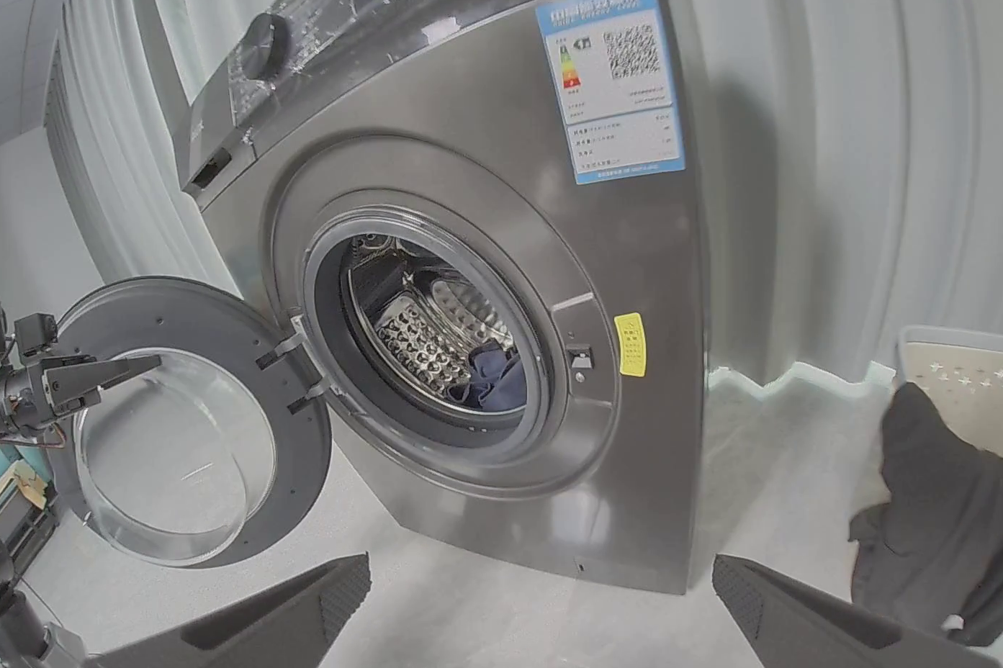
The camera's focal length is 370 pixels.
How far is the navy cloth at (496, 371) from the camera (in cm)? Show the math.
Physical span ≈ 9.8 cm
Edges: (481, 409), (505, 351)
Span in the image = √((505 - 481)² + (409 - 351)²) = 63 px
Distance from the camera = focal length · physical span / span in the image = 370 · 9.8 / 63 = 57.6 cm
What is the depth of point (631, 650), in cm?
48.2
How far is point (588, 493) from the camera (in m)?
0.418
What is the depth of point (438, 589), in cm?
64.6
